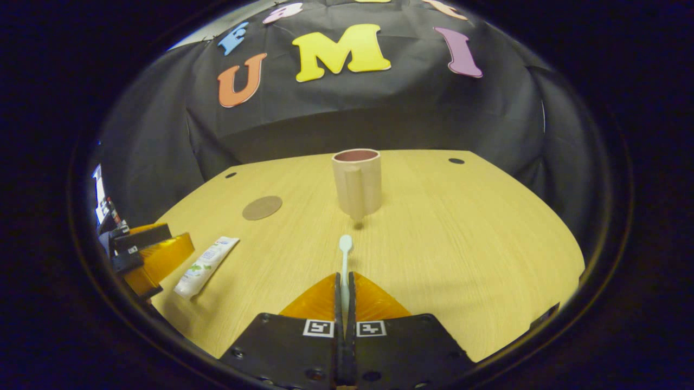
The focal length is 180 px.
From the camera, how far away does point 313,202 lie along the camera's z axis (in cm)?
32.8

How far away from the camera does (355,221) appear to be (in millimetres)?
262

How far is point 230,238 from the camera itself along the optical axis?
0.248 m

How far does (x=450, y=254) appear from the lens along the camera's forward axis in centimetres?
17.5

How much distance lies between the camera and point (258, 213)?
312 millimetres

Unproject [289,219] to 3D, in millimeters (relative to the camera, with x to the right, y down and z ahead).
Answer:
(-102, 39, 283)

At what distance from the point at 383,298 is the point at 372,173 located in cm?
18.4

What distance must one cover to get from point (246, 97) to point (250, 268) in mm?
762

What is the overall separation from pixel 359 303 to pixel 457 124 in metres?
0.699

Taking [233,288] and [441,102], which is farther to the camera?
[441,102]

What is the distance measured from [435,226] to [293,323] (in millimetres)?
226

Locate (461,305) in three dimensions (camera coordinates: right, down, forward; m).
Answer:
(0.112, 0.119, 0.112)

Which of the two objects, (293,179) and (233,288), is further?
(293,179)

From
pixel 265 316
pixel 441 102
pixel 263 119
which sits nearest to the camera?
pixel 265 316

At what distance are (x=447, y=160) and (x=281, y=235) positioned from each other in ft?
1.711

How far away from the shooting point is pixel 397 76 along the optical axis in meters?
0.438

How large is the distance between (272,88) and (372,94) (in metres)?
0.398

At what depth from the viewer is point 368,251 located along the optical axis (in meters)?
0.204

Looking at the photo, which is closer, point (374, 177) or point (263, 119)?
point (374, 177)

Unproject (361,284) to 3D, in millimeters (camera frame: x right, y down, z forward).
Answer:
(10, 74, 119)

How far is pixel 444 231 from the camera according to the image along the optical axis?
0.213m

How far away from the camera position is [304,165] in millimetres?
553

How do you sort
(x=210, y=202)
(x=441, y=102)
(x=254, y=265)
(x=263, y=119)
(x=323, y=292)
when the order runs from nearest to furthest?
(x=323, y=292) → (x=254, y=265) → (x=210, y=202) → (x=441, y=102) → (x=263, y=119)
